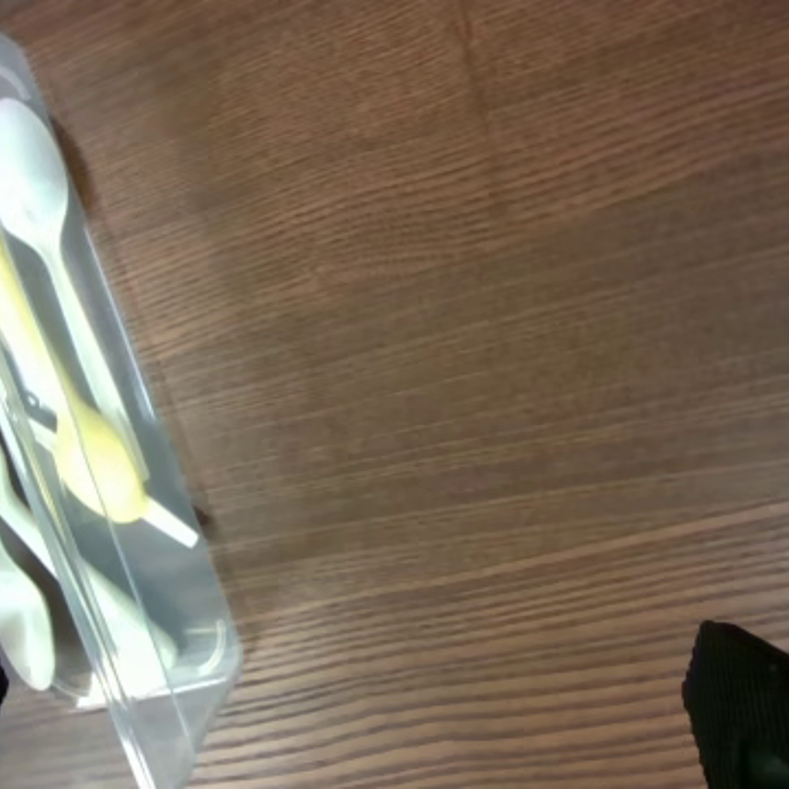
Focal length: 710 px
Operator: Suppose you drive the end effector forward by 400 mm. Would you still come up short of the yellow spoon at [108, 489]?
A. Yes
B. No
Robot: B.
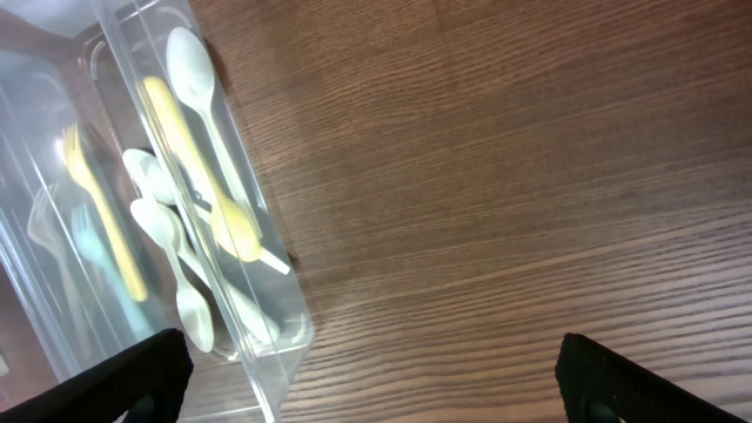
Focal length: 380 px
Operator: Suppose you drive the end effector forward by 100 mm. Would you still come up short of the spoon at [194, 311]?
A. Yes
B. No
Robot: A.
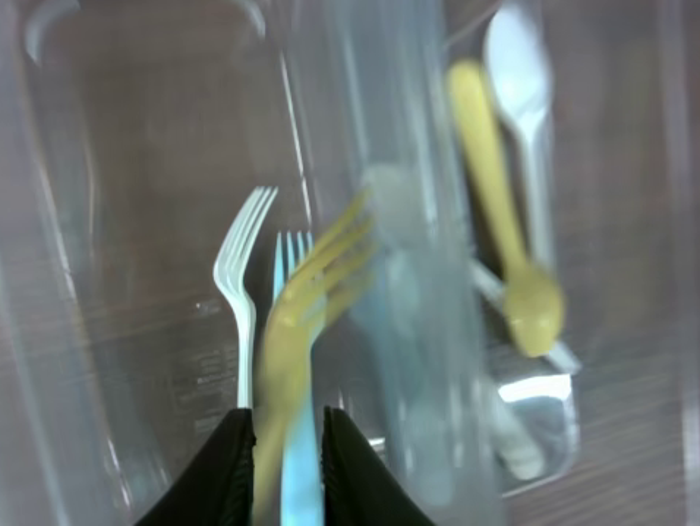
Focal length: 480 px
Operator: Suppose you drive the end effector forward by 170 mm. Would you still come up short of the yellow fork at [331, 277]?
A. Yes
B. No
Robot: B.
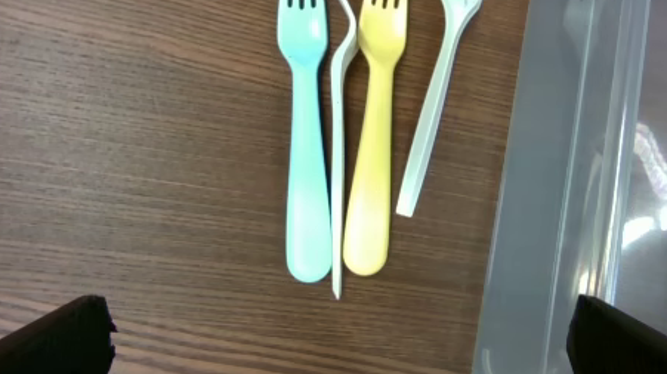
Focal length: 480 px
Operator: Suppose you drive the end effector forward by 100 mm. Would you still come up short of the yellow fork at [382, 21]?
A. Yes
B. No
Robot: A.
